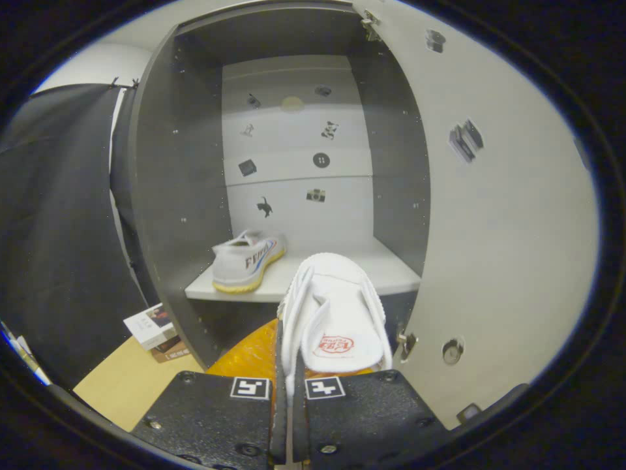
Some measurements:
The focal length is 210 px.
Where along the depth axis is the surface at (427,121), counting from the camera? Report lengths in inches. 7.2 inches.
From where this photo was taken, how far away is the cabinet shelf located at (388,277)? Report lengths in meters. 0.292 meters.
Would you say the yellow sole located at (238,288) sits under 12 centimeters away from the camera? No.
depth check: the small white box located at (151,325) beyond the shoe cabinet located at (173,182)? Yes.
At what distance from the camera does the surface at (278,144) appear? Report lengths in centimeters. 45.4 centimeters.
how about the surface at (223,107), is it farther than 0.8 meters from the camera No.
